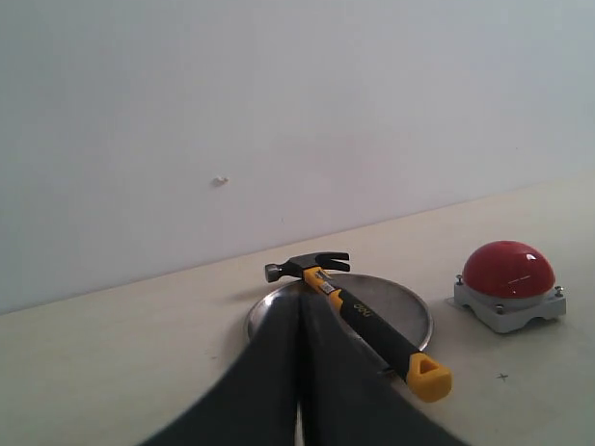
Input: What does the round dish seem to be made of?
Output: Metal, by the look of it
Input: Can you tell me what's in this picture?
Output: A hammer with a black and orange handle rests across a round grey dish on a pale tabletop, next to a big red dome-shaped button on a light base, with dark blurry shapes at the bottom edge.
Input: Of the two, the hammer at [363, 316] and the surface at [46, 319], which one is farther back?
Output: the surface at [46, 319]
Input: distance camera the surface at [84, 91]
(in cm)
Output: around 58.5 cm
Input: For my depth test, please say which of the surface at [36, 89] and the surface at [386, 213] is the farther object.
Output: the surface at [386, 213]
